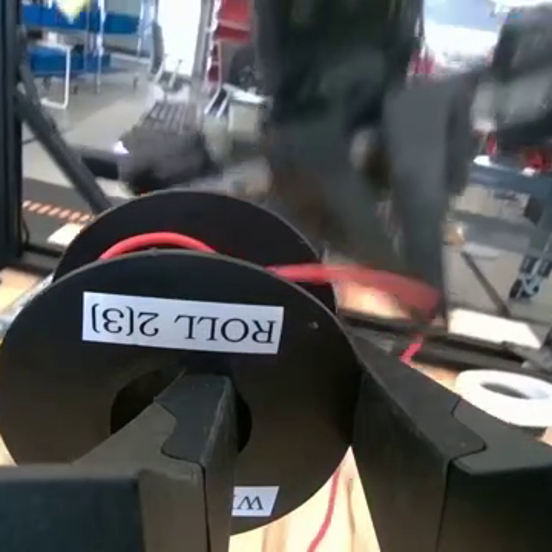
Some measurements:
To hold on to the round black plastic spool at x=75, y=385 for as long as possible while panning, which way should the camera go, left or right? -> left
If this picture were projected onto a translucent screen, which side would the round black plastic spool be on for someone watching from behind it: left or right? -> right
